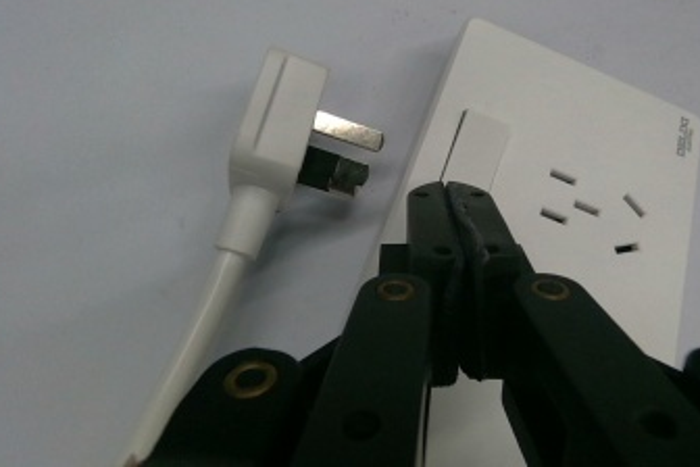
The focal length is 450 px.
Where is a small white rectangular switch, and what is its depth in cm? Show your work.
Pixel: (478, 149)
Opposite edges: (452, 143), (499, 160)
Span in pixels = sqrt((499 - 452)^2 + (160 - 143)^2) = 50 px
Actual span: about 1.4 cm
Distance = focal length * actual span / span in pixels = 450 * 1.4 / 50 = 12.6 cm
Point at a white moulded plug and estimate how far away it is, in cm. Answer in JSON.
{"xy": [278, 126], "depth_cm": 10.8}
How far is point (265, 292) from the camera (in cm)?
12.8
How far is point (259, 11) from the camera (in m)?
0.152
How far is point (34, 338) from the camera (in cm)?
11.3
